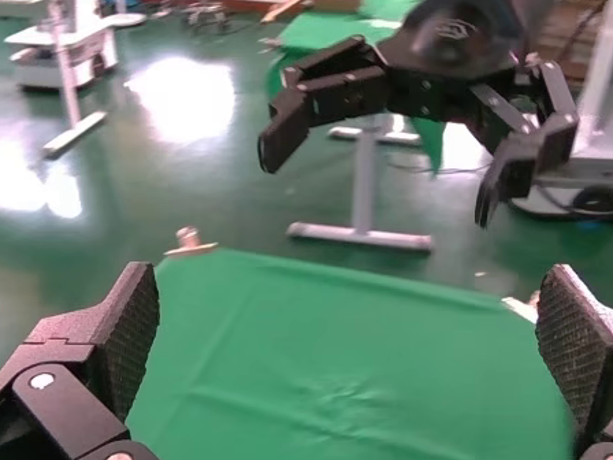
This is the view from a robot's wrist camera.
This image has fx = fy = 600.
The spot at (500, 378) is at a depth of 0.74 meters.
The real-world distance between the spot at (575, 358) and the spot at (500, 378) is approximately 0.66 meters.
The spot at (575, 358) lies at roughly 0.13 meters from the camera.
